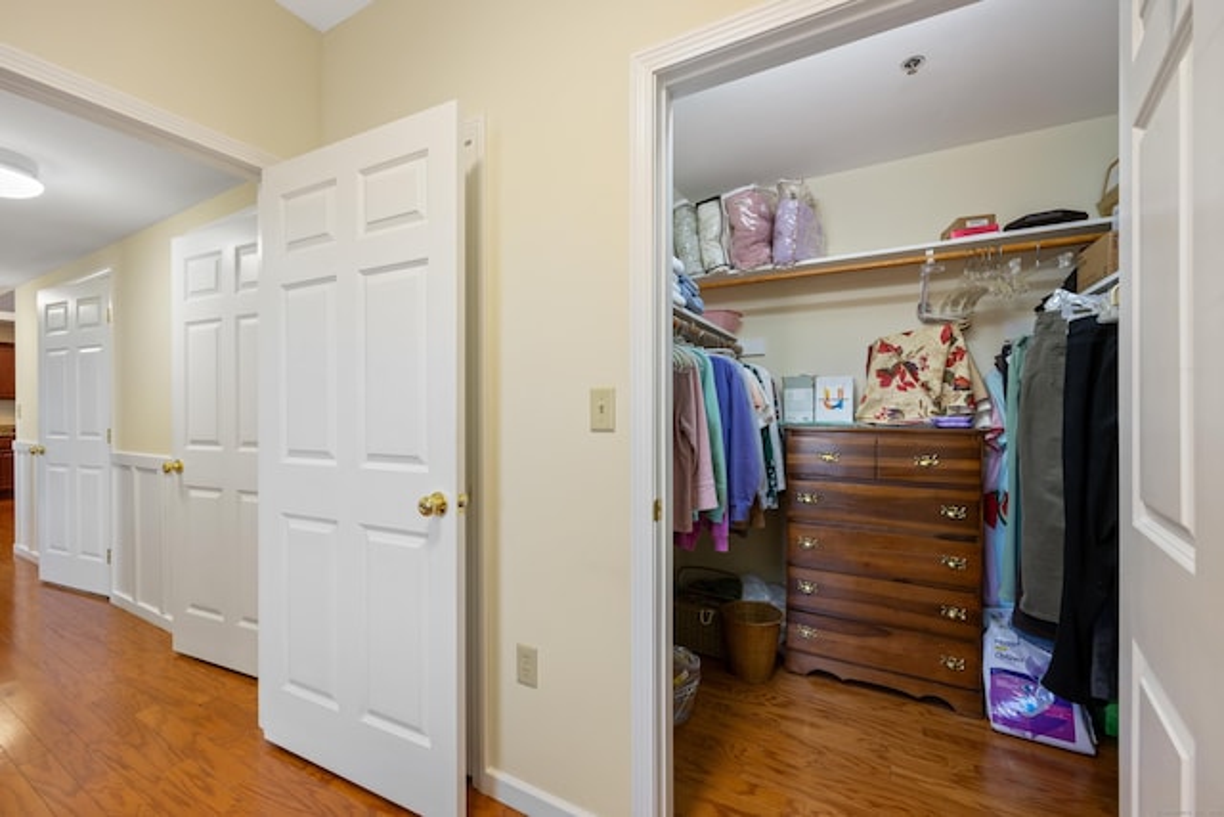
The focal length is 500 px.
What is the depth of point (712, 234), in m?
2.568
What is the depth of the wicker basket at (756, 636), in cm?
222.7
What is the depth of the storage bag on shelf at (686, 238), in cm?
261.7
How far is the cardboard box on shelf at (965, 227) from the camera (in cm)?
223.4
